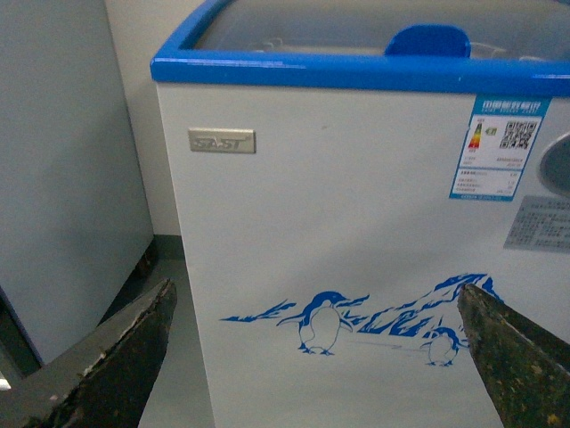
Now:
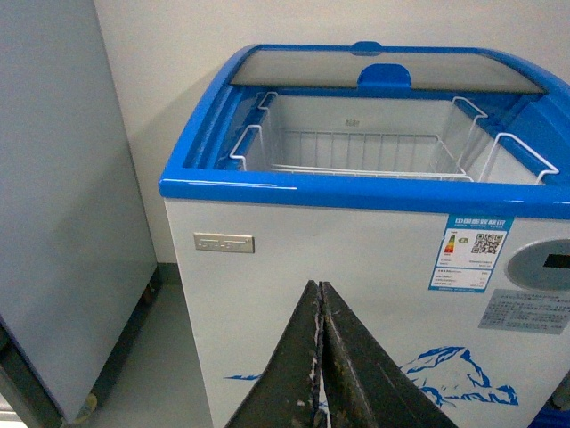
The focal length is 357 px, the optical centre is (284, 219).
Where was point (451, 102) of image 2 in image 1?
hidden
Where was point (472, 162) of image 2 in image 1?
hidden
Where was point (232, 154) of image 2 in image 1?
hidden
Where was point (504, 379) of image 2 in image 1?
hidden
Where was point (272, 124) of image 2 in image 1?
hidden
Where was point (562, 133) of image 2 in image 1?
hidden
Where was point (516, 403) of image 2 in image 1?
hidden
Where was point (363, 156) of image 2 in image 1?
hidden
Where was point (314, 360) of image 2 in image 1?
on the gripper
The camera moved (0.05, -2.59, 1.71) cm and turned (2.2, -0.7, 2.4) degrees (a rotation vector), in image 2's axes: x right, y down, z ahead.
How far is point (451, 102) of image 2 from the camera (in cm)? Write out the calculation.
Match in image 1: hidden, so can't triangulate
Estimated depth ~ 78.2 cm
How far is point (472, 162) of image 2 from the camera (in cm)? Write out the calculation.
Match in image 1: hidden, so can't triangulate
Estimated depth ~ 65.8 cm
